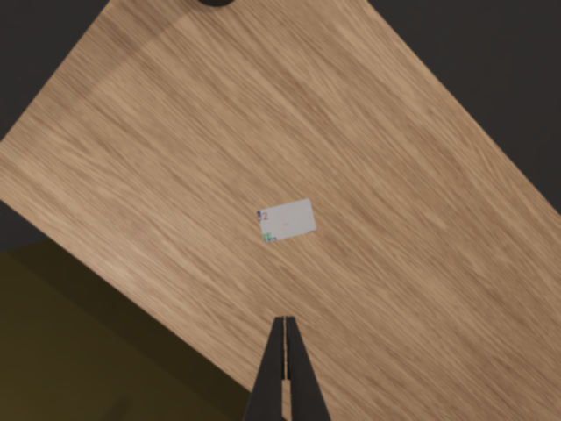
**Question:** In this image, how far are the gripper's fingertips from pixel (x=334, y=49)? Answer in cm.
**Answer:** 37.9 cm.

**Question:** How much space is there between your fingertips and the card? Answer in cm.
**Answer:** 26.1 cm.

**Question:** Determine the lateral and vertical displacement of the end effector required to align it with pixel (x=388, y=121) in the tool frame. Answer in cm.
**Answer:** Right: 16.1 cm; up: 16.4 cm.

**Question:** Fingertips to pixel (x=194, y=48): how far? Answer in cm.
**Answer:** 38.6 cm.

